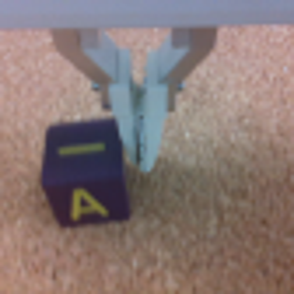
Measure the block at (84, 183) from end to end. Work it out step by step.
Physical size ≈ 4.7 cm
Endpoints: (77, 122), (89, 223)
Size in the image = sqrt((89 - 77)^2 + (223 - 122)^2) = 102 px
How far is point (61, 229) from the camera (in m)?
0.175
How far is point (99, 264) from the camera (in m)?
0.163
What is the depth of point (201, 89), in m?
0.234
